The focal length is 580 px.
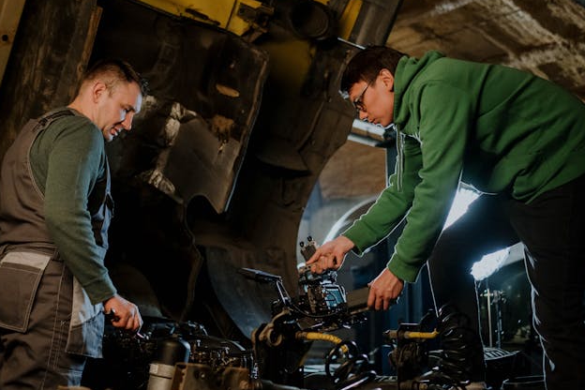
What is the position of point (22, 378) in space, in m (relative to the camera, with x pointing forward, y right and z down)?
(1.84, -0.86, 0.58)

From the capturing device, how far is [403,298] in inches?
186

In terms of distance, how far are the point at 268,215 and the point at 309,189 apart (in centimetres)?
30

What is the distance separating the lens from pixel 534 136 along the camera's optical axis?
6.56ft

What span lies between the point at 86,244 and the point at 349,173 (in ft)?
22.3

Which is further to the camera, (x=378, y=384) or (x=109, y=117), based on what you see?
(x=378, y=384)

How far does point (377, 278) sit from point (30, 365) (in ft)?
3.81

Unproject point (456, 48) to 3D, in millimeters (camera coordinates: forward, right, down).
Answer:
(5706, 1600, -1433)

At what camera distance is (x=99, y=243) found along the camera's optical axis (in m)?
2.20

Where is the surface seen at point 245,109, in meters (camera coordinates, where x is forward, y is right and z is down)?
(3.08, -0.25, -0.45)

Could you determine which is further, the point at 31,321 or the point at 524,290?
the point at 524,290

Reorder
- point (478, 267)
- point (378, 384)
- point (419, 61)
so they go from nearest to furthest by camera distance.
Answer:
point (419, 61), point (378, 384), point (478, 267)

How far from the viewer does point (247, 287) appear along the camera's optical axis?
337cm

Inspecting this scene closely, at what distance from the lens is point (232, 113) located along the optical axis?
310 cm

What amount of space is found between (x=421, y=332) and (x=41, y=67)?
1.97 metres

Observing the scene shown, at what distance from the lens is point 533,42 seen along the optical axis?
5.47 meters

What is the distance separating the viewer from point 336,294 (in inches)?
87.1

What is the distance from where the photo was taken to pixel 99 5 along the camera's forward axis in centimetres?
256

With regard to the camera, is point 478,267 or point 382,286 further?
point 478,267

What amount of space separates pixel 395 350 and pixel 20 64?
2074 millimetres

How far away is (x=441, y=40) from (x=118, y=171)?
375 centimetres

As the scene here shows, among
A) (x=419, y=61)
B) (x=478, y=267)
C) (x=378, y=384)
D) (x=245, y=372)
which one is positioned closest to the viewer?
(x=245, y=372)

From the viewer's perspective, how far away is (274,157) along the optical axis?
11.5ft
